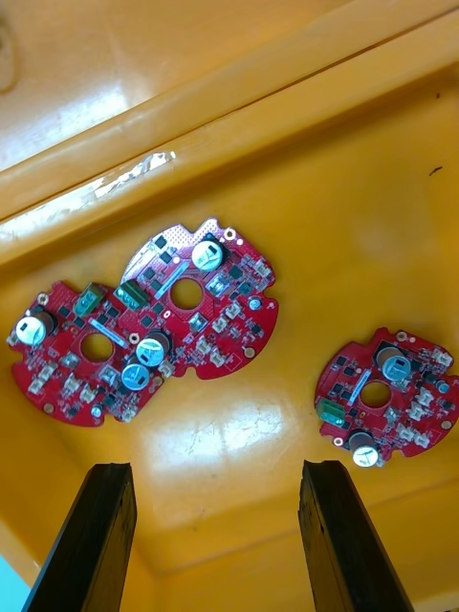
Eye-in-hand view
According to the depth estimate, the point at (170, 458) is 0.264 m from the camera.
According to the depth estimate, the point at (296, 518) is 0.284 m from the camera.
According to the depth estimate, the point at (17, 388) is 0.238 m from the camera.
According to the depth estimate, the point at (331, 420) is 0.236 m from the camera.
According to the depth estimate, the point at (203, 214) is 0.210 m from the camera.
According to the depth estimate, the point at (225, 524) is 0.285 m from the camera.
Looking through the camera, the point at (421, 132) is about 0.198 m away.
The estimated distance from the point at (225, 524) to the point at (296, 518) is 0.055 m.
